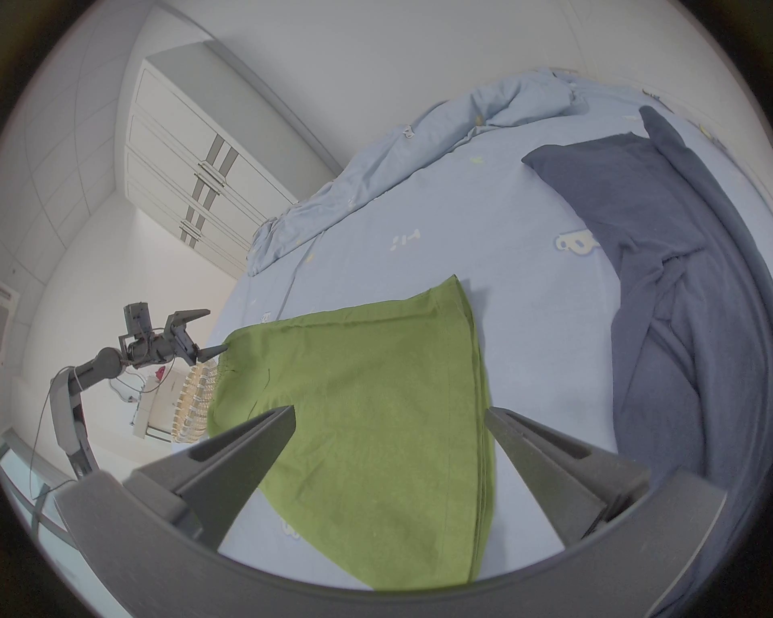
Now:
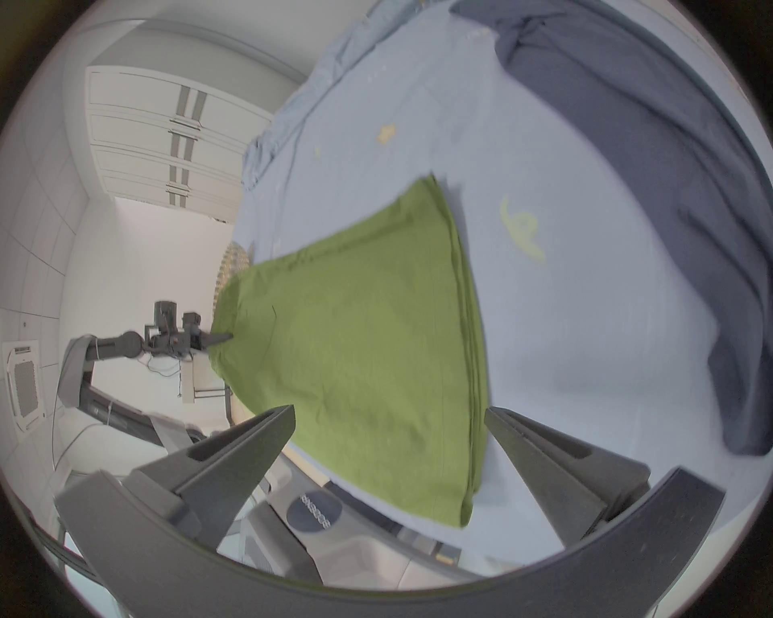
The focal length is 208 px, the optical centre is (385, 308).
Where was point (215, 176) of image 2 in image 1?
[229, 234]
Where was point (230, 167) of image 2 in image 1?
[245, 232]
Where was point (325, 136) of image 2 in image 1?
[322, 307]
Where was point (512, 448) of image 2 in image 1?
on the gripper
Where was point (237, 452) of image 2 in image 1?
on the gripper
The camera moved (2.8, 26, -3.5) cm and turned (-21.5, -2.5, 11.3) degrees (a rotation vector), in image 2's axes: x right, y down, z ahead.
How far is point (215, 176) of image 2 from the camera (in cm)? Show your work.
In image 1: (229, 234)
Lens distortion: too large to triangulate
Estimated depth ≈ 126.1 cm
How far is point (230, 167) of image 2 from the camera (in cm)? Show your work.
In image 1: (245, 232)
Lens distortion: too large to triangulate
Estimated depth ≈ 122.5 cm
